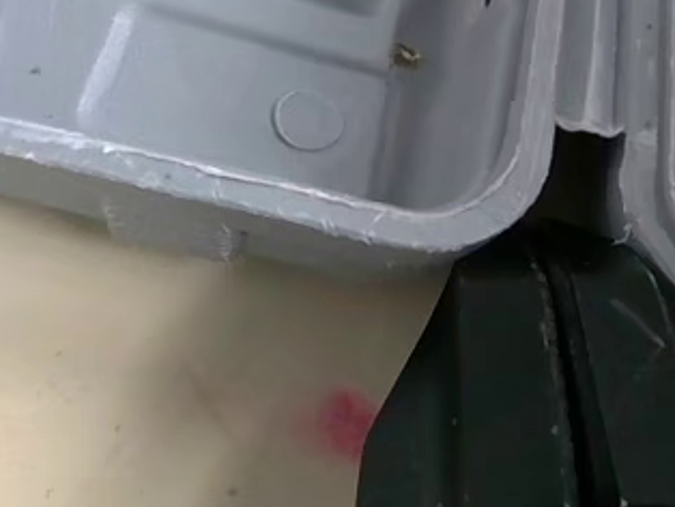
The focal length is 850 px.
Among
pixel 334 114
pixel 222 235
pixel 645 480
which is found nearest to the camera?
pixel 645 480

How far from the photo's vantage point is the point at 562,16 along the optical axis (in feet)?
0.260

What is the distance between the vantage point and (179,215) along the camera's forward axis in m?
0.075

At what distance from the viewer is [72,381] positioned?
3.57 inches

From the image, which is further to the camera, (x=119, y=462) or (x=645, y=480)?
(x=119, y=462)

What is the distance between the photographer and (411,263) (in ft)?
0.250

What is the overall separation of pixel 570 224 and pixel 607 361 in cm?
1.7

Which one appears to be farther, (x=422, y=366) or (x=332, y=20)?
(x=332, y=20)

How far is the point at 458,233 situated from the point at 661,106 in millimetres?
24

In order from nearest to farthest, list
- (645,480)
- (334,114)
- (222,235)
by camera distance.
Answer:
(645,480) → (222,235) → (334,114)

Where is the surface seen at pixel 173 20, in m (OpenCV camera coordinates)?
(-0.019, -0.027, 0.100)

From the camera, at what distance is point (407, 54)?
0.100 metres

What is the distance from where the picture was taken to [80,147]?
0.071 meters

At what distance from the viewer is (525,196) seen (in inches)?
2.94

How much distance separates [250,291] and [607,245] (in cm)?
4.0

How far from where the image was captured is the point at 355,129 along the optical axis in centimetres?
9.9

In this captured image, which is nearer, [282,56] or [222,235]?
[222,235]

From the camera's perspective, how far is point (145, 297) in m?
0.094

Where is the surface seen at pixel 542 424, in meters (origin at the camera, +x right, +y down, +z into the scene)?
(0.015, 0.012, 0.061)

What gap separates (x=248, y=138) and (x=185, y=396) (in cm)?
2.9

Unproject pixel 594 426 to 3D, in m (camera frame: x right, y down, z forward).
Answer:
(0.019, 0.013, 0.061)
